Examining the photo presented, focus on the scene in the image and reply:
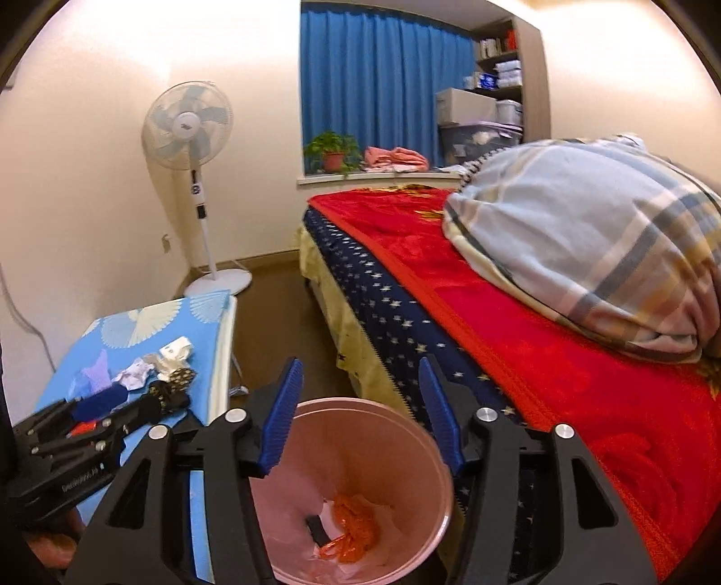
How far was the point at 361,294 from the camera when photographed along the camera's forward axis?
42.9 centimetres

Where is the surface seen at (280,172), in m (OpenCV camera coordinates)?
(-0.450, -0.700, 1.414)

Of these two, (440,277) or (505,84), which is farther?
(505,84)

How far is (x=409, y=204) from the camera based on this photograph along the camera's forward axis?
31.80 inches

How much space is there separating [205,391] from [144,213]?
3.389 ft

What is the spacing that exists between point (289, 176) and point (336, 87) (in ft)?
3.46

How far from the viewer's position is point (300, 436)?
33.5cm

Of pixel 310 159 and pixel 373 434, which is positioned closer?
pixel 373 434

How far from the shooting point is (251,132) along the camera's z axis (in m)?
1.25

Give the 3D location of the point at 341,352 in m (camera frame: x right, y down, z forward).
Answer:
(-0.035, 0.108, 0.520)

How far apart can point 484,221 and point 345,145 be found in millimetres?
1659

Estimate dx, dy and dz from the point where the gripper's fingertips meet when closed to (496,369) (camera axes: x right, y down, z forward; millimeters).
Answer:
(113, 25, 76)

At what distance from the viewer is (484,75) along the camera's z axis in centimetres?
178.1

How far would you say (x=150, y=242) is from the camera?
95.4 cm

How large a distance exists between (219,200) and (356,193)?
85.0cm

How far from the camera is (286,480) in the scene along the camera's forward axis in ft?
1.09

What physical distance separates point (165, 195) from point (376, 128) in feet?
5.56

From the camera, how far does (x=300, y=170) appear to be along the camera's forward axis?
1450mm

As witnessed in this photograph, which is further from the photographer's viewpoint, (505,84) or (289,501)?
(505,84)

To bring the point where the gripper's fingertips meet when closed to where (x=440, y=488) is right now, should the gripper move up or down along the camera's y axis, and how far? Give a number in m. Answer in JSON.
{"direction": "down", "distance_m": 0.169}

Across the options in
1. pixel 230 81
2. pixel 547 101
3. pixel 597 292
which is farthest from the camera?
pixel 547 101

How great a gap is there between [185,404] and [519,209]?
51.5 cm

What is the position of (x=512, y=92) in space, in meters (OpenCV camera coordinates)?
(1.362, -1.823, 1.696)

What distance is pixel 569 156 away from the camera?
0.25 m

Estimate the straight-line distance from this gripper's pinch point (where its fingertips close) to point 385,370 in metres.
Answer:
0.25

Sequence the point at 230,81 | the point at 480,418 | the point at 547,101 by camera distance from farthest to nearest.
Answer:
the point at 547,101 → the point at 230,81 → the point at 480,418

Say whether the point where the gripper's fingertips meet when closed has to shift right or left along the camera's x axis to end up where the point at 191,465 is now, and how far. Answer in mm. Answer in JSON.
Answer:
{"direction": "left", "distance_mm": 52}
